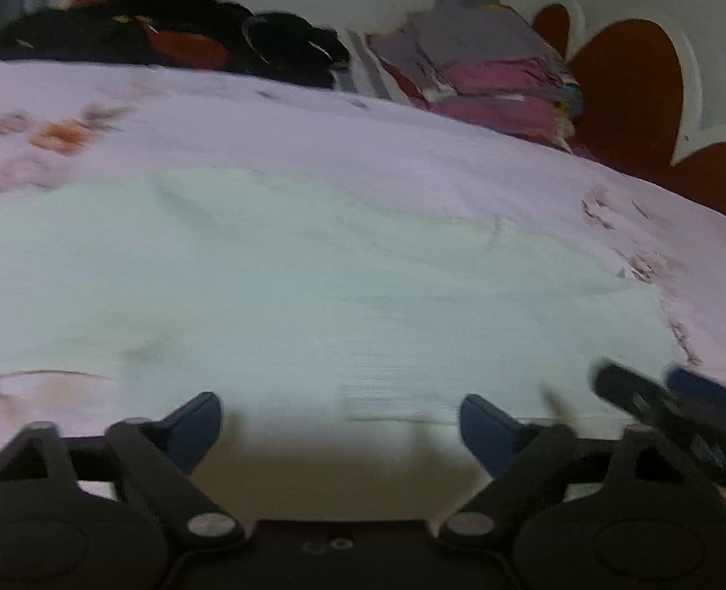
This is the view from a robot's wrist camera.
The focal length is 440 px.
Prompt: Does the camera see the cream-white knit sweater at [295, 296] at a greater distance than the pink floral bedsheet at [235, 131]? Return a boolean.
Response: false

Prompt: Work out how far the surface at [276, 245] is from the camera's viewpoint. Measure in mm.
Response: 266

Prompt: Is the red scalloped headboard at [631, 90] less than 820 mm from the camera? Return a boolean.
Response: false

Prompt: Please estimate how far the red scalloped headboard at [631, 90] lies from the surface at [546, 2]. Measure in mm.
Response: 694

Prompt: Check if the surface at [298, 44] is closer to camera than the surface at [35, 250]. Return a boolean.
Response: false

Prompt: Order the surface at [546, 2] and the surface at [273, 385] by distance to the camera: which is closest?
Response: surface at [273, 385]

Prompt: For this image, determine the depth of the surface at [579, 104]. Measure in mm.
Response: 1291

